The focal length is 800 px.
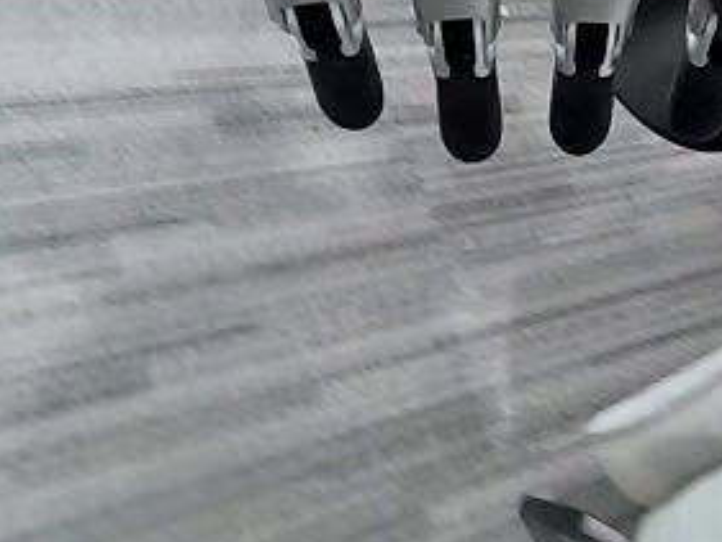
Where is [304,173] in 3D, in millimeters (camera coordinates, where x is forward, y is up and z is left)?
(684, 81, 45)

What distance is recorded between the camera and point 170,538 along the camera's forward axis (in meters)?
0.564

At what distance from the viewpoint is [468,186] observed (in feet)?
2.334

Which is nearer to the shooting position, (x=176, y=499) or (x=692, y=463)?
(x=692, y=463)

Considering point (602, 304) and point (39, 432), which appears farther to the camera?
point (602, 304)

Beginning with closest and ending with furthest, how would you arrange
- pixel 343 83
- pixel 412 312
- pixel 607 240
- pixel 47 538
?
1. pixel 343 83
2. pixel 47 538
3. pixel 412 312
4. pixel 607 240

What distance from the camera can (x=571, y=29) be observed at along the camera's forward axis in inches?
6.30

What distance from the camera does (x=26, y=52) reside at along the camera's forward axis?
684mm

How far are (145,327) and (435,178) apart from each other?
26.6 centimetres

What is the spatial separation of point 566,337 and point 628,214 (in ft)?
0.508

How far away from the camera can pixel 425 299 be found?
0.659 m

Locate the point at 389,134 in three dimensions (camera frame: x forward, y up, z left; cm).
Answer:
(71.6, 12.1, -2.6)

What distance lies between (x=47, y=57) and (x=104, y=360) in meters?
0.257

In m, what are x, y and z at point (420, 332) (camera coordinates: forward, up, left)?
(0.648, -0.050, -0.048)

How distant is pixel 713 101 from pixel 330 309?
49.3 cm

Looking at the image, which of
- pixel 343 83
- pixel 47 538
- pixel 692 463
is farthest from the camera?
pixel 47 538

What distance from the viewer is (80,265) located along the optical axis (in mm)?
621

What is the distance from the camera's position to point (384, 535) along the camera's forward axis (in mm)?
586

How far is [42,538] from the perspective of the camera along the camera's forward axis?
0.551 metres

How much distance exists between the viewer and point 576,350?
669 mm

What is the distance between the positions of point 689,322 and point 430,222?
260mm

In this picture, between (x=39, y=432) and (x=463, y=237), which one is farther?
(x=463, y=237)

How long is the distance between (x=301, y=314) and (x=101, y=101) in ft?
0.766
